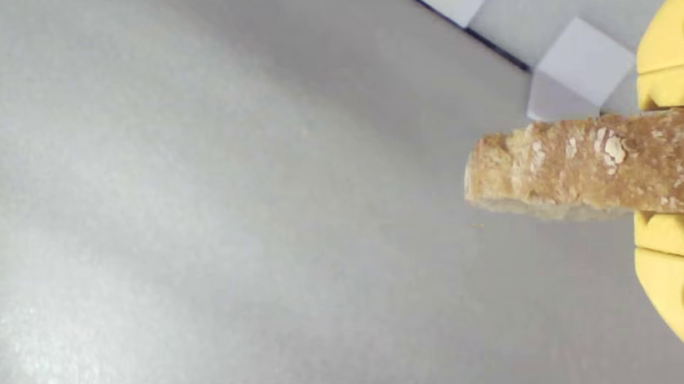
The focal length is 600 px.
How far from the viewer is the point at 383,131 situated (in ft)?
1.636

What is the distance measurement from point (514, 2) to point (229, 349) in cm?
40.0

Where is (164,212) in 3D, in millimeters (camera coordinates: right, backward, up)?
(-130, -436, -15)

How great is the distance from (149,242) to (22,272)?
8.4 cm

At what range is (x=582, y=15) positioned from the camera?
1.875 ft

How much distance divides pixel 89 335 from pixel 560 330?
360 millimetres

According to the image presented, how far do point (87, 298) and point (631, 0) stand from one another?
52.7cm

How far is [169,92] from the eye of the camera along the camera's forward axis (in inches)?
17.88

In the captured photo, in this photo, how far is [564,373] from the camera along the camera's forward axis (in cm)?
49.9

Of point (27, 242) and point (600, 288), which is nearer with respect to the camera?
point (27, 242)

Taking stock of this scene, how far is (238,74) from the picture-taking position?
0.470m

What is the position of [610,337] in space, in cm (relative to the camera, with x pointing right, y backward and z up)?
(21.9, -51.8, -11.9)

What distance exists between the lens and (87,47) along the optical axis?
0.447 m

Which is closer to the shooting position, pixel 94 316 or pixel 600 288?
pixel 94 316

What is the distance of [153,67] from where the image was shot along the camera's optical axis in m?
0.455

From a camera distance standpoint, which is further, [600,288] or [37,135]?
[600,288]

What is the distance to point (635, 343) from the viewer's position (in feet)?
1.714

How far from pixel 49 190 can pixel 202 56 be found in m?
0.151

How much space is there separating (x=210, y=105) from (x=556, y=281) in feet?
1.037

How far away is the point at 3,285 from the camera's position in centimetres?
40.0

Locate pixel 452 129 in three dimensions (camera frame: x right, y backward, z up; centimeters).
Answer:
(9.5, -52.3, 5.4)
